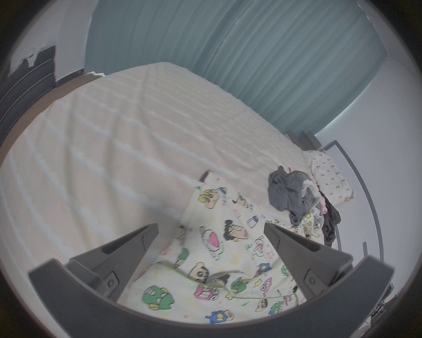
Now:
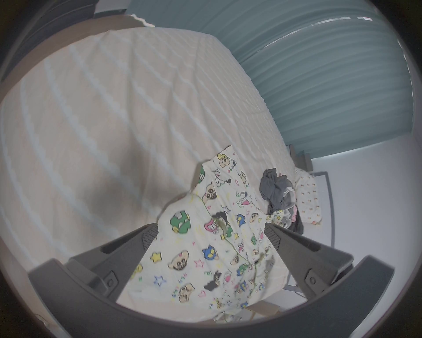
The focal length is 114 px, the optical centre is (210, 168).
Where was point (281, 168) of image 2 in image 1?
[288, 160]
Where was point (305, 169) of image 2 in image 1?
[313, 148]
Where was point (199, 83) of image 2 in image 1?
[148, 114]
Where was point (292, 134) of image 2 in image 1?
[284, 120]
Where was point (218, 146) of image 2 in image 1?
[187, 179]
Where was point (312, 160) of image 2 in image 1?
[316, 135]
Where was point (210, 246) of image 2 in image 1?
[214, 312]
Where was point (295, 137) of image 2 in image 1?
[289, 121]
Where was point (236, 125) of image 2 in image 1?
[211, 140]
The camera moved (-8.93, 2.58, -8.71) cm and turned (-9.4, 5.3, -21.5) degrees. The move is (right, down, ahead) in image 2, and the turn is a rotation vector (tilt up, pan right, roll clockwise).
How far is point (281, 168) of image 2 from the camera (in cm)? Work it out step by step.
Same point in image 1: (288, 160)
Lens distortion: too large to triangulate
Estimated depth ≈ 80.2 cm
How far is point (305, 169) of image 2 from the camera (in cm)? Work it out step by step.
Same point in image 1: (313, 148)
Lens distortion: too large to triangulate
Estimated depth ≈ 134.2 cm
